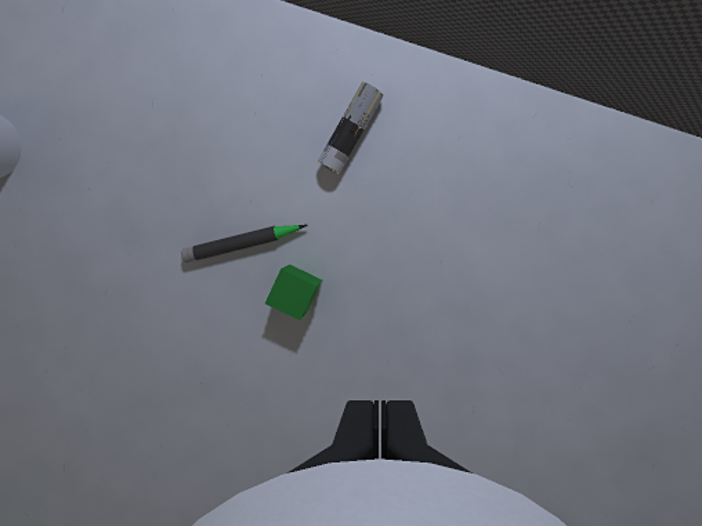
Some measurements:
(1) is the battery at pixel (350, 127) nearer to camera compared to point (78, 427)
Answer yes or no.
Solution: yes
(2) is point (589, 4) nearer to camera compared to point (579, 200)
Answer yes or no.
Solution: no
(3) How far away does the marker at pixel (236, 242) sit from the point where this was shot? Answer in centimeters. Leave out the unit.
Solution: 35.1
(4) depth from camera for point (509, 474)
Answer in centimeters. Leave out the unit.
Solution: 36.4
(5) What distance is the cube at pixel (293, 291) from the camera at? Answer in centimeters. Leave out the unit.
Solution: 33.4
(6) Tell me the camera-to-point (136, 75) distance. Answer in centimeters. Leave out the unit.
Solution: 35.5
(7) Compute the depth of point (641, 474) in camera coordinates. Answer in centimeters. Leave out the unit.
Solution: 35.4
